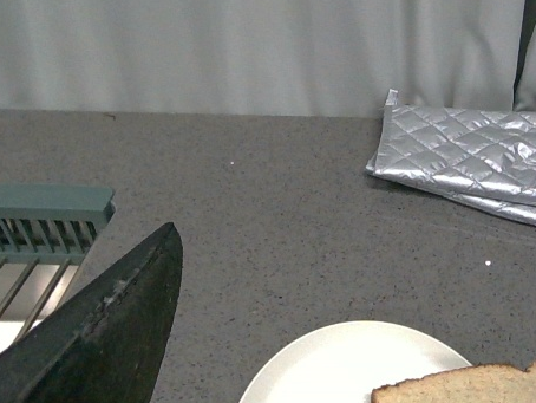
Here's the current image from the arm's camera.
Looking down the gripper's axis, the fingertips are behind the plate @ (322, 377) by 5.2 inches.
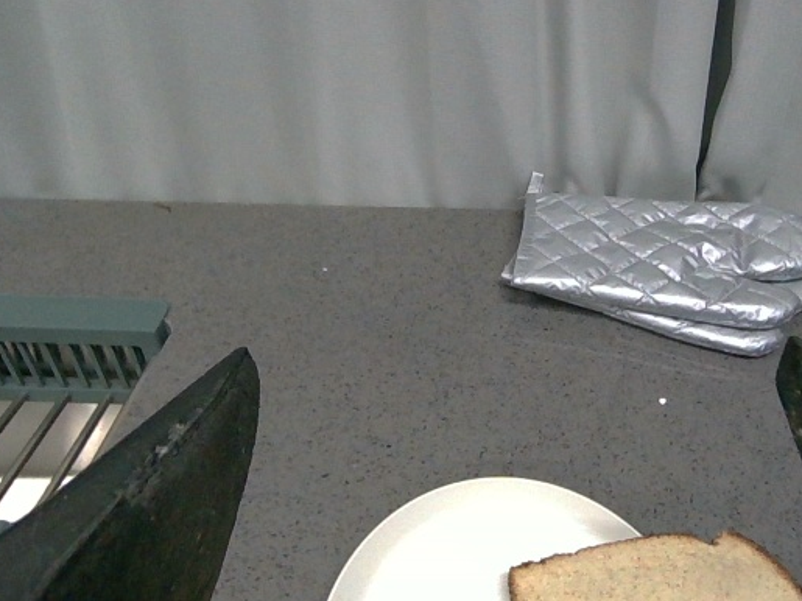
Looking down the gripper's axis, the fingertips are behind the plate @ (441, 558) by 5.1 inches.
